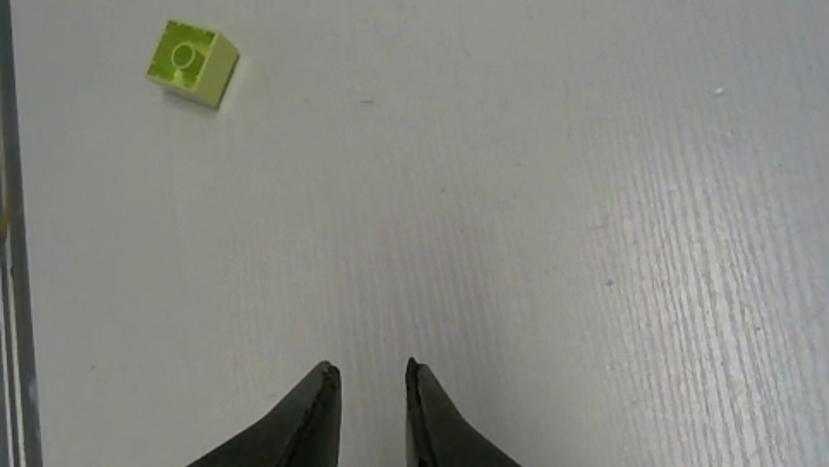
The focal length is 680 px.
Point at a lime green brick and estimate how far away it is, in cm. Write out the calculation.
Position in the image: (196, 59)
Opposite edges: (157, 46), (230, 76)
Apparent span = sqrt((230 - 157)**2 + (76 - 46)**2) = 79 px
Actual span ~ 3.8 cm
Depth = focal length * actual span / apparent span = 680 * 3.8 / 79 = 32.7 cm
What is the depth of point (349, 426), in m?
0.30
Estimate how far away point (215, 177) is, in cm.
33.5
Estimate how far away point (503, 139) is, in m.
0.30
